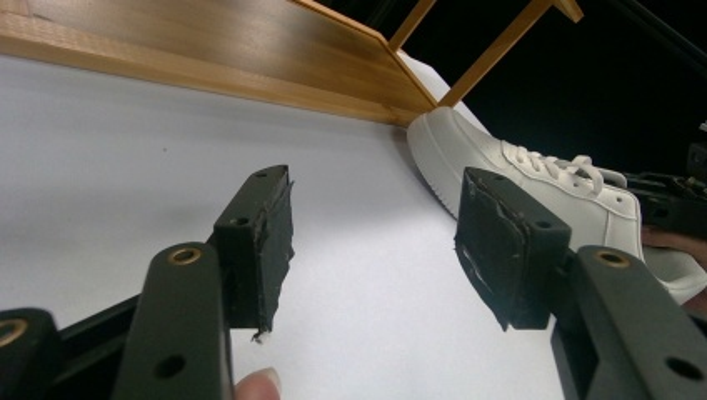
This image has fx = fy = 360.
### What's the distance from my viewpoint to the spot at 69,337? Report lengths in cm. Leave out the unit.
6.0

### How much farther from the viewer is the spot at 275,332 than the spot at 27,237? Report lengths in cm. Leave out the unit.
3.3

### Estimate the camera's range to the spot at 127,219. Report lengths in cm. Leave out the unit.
15.1

